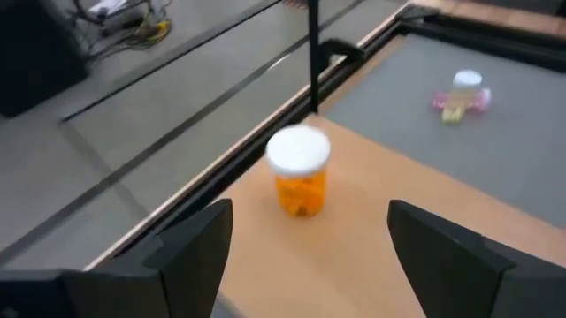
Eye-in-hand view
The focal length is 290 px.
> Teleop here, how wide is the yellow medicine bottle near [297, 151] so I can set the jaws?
1.5 inches
